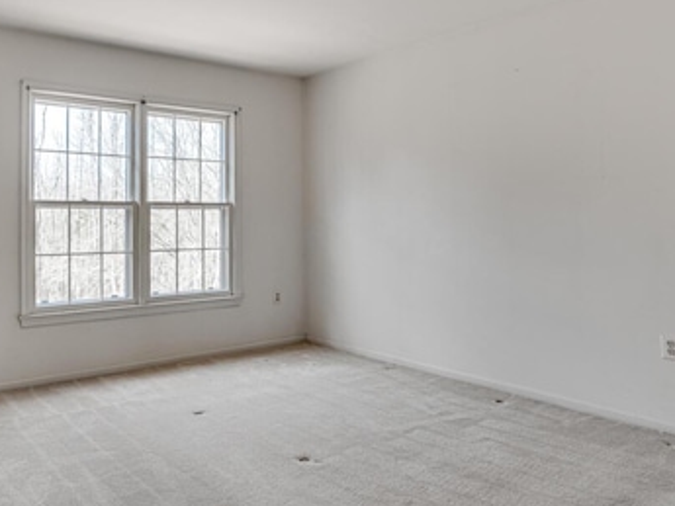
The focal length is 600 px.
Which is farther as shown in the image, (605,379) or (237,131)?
(237,131)

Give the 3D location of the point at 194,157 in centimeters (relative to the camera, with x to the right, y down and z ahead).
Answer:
(-119, -79, 482)

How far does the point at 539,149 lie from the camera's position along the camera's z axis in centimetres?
390

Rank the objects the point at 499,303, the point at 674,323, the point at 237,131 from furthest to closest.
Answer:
the point at 237,131 > the point at 499,303 > the point at 674,323

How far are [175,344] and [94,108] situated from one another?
75.6 inches

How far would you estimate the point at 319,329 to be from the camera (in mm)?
5486

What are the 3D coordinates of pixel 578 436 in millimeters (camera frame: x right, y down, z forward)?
(1197, 921, 3382)

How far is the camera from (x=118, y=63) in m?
4.22

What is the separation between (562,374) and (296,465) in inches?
72.9

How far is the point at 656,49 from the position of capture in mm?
3380

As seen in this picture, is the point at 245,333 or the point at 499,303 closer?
the point at 499,303

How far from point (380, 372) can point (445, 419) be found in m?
1.01

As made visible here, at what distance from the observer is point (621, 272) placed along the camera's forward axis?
3608 mm

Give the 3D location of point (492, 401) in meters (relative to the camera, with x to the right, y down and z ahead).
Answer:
(0.91, 0.89, 3.93)

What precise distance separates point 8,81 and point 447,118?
303 centimetres

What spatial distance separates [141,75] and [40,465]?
2.87 m

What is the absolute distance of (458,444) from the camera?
321cm

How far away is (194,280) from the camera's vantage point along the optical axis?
16.0 feet

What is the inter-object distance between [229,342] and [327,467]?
237 centimetres

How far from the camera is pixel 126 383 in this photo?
4042 millimetres

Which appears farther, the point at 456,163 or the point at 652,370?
the point at 456,163

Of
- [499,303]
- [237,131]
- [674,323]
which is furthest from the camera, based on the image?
[237,131]

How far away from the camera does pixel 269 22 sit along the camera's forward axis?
3833mm
